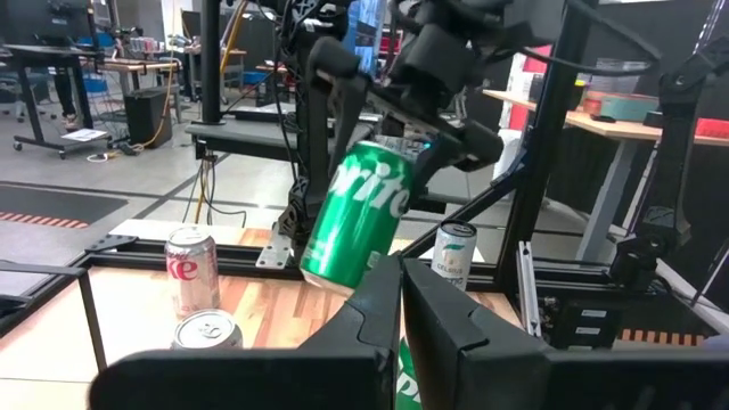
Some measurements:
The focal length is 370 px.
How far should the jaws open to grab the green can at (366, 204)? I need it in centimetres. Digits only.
6.1
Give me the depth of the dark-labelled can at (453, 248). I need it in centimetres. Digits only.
52.3
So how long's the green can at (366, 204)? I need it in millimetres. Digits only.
118
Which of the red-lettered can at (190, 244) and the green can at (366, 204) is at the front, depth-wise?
green can
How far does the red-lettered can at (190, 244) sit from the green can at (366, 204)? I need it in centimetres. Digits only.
32.2
